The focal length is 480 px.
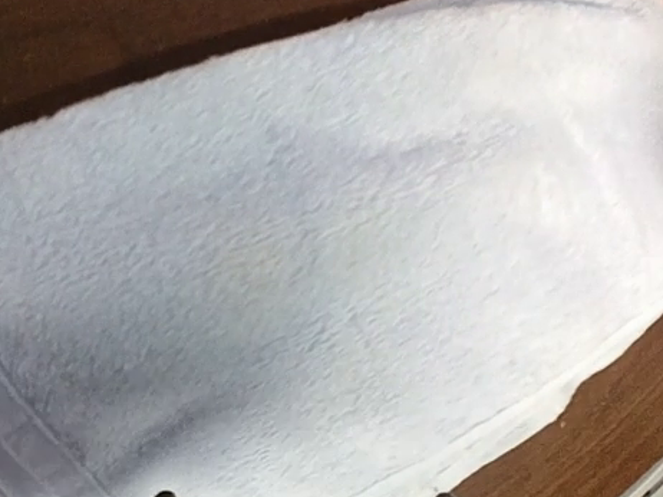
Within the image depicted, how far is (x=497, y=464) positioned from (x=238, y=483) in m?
0.110

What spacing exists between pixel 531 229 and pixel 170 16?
0.144 m

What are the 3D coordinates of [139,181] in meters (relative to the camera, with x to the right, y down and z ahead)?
(-0.050, -0.018, 0.120)

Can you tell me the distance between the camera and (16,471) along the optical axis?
11.3cm

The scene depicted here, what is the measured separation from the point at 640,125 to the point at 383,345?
155 mm

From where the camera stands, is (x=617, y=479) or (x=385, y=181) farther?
(x=617, y=479)

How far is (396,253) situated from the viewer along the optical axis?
0.151 metres

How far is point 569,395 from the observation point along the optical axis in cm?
18.1

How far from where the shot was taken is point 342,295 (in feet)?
0.482

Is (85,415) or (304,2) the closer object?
(85,415)

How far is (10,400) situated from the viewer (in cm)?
11.0

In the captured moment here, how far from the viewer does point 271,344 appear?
0.141 metres

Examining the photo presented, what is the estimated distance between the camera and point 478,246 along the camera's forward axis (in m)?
0.160

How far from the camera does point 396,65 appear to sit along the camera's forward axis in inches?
5.62

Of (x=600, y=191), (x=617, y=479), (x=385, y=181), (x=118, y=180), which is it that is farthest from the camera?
(x=617, y=479)

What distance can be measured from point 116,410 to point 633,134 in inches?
8.98

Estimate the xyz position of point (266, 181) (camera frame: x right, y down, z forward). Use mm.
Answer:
(-18, -19, 135)

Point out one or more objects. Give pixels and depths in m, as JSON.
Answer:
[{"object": "towel", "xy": [302, 270], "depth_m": 0.142}]
